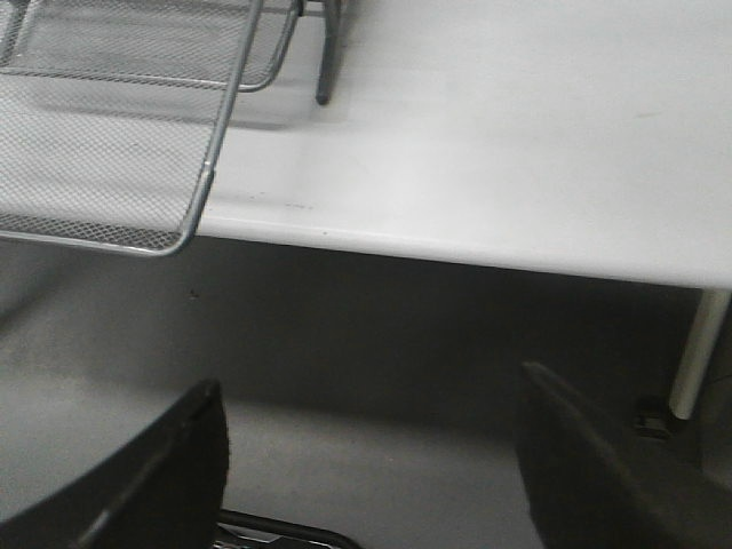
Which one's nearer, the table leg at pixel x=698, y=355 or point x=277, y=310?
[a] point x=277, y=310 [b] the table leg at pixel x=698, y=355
b
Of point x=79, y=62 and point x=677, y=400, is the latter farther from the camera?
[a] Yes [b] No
a
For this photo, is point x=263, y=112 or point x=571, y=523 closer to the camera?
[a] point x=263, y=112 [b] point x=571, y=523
b
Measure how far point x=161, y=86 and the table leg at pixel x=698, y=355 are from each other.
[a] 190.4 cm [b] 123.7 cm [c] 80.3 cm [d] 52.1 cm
c
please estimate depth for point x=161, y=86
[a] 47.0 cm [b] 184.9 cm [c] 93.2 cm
a
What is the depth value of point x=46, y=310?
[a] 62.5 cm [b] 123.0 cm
b
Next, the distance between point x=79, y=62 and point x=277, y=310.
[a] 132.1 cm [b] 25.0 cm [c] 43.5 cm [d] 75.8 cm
d
